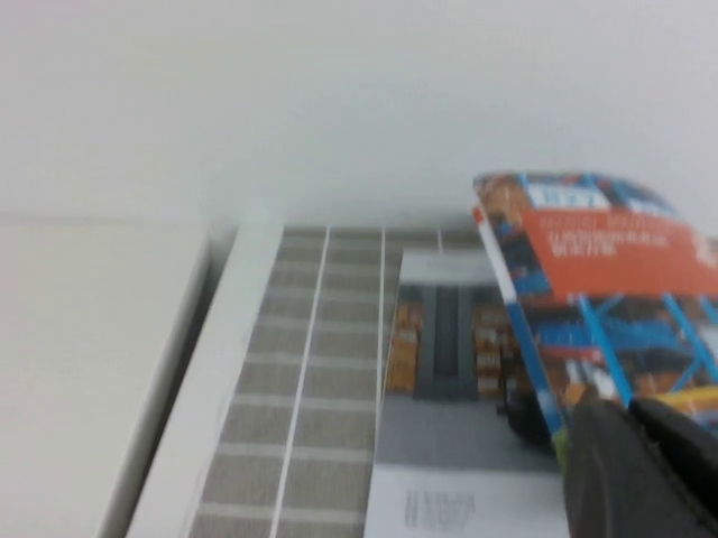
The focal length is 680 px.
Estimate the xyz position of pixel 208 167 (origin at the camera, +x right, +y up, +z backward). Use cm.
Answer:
(-12.1, 9.1, -56.4)

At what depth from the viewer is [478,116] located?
1.734 feet

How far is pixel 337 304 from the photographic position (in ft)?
1.63

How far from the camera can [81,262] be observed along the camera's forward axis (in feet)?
1.78

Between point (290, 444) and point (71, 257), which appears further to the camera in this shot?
point (71, 257)

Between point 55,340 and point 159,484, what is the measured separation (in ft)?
0.53

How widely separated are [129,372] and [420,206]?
0.900 feet

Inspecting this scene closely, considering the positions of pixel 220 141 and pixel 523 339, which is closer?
pixel 523 339

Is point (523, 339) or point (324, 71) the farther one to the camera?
point (324, 71)

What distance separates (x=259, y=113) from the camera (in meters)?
0.54

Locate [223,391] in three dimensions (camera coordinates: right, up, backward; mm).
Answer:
(-79, -70, -412)

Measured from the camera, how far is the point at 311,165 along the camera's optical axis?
0.56 meters

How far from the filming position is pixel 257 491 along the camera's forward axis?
0.35 m

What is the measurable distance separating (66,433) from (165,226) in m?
0.25

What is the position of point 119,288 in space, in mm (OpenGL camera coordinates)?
(-176, -9, -511)

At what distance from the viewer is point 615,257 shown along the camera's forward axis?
415 millimetres

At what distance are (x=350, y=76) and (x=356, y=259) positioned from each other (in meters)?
0.14

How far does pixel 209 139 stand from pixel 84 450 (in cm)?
27.4

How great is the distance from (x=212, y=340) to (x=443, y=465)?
7.21 inches

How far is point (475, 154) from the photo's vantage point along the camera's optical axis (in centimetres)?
54.6

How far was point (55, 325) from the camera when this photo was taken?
47.1 centimetres
